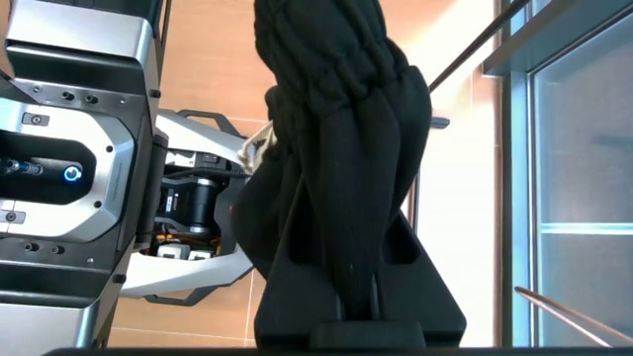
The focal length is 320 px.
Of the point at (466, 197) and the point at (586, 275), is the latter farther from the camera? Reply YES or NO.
NO.

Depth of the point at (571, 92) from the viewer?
About 113.4 cm.

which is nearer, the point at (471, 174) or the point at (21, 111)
The point at (21, 111).

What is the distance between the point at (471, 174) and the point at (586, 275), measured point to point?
About 48.9 cm apart.

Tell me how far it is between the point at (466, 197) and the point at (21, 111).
Straight line: 130.9 cm.

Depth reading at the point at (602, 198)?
About 98.3 cm from the camera.

